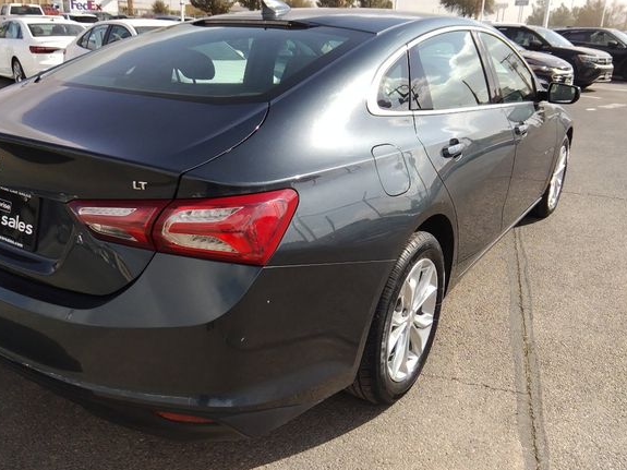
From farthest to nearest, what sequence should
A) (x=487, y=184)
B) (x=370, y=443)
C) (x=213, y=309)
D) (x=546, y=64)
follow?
(x=546, y=64)
(x=487, y=184)
(x=370, y=443)
(x=213, y=309)

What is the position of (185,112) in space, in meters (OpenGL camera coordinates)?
(-0.43, 0.41, -2.00)

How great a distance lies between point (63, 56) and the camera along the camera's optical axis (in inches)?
468

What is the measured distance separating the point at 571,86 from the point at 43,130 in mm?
3447

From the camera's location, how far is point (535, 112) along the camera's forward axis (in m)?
3.90

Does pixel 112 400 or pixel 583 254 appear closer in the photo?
pixel 112 400

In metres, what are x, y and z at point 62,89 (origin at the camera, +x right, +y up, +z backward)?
(-1.02, 0.59, -2.39)

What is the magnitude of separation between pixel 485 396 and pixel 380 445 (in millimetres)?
626

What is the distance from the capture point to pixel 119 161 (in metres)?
1.74

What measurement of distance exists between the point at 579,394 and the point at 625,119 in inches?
415

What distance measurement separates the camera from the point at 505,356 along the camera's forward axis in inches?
120

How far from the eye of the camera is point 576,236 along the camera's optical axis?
4808 millimetres

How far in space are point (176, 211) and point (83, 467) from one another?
113 centimetres

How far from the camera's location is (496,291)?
3.76 m

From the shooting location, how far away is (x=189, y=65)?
2636 millimetres

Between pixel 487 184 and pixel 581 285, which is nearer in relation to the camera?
pixel 487 184

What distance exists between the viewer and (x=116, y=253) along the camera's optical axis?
174 centimetres

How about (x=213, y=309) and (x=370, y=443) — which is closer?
(x=213, y=309)

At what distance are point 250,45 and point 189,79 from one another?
17.4 inches

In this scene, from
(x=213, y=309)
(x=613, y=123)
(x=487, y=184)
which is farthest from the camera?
(x=613, y=123)

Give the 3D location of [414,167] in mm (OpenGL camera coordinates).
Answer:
(393, 263, -2319)

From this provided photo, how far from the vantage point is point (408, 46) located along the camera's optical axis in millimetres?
2618

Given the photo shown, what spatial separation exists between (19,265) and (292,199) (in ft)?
3.10
